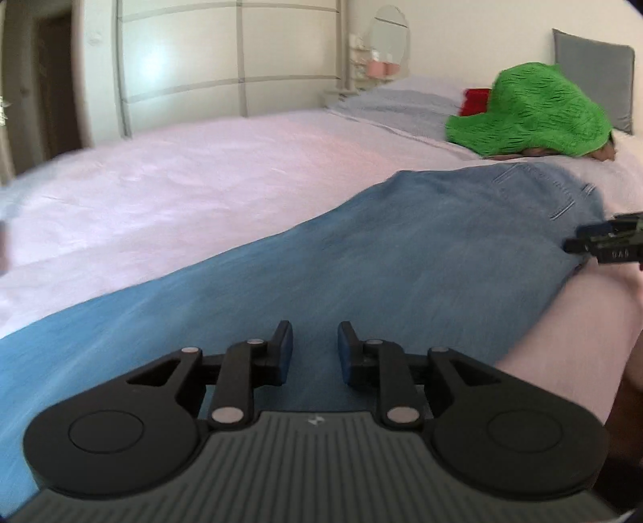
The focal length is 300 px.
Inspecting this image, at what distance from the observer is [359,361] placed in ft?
0.326

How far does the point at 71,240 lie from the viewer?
1.069 ft

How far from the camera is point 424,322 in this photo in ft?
0.526

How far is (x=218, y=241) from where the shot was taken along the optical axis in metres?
0.293

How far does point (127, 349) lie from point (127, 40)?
220.9cm

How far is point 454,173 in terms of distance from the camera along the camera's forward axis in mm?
389

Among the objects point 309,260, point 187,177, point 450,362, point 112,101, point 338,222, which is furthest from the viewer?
point 112,101

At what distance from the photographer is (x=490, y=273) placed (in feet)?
0.662

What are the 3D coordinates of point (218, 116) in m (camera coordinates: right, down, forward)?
(-0.706, -1.015, 1.913)

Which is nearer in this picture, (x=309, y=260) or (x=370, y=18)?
(x=309, y=260)

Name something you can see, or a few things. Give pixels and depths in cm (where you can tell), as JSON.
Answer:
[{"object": "grey cushion", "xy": [594, 72]}, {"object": "pink bed", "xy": [181, 181], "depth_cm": 49.8}, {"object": "pillows", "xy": [401, 101], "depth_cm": 108.6}]

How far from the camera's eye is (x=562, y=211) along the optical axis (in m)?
0.311

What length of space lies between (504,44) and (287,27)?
5.085 ft

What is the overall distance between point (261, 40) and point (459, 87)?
154.5 centimetres

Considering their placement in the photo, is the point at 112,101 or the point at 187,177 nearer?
the point at 187,177

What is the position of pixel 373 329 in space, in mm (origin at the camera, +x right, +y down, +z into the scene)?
(31, 39, 155)

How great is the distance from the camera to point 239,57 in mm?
1751

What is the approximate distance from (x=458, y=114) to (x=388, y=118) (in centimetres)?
26.7
